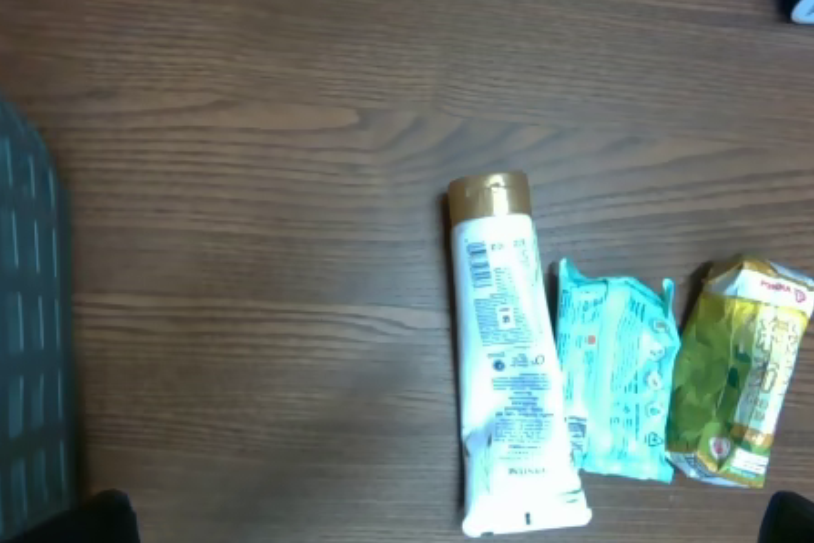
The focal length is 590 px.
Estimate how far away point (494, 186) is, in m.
0.33
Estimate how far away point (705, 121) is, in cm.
39.7
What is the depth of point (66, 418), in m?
0.31
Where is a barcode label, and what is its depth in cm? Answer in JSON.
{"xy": [478, 250], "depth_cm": 33.2}
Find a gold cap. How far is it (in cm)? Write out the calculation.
Position in the image: (485, 195)
Edge pixels: (449, 202), (528, 191)
Span in the image = √((528 - 449)² + (202 - 191)²) = 80 px
Physical span ≈ 4.6 cm
Depth = focal length × physical span / span in the image = 590 × 4.6 / 80 = 33.9 cm
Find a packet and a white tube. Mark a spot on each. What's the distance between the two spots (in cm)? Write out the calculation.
Packet: pixel (756, 301), depth ≈ 34.1 cm
White tube: pixel (521, 483), depth ≈ 34.0 cm
Offset across the image ≈ 17.2 cm
Depth offset = 34.1 - 34.0 = 0.1 cm
Total distance = √(offset across the image² + depth offset²) = √(17.2² + 0.1²) = 17.2 cm
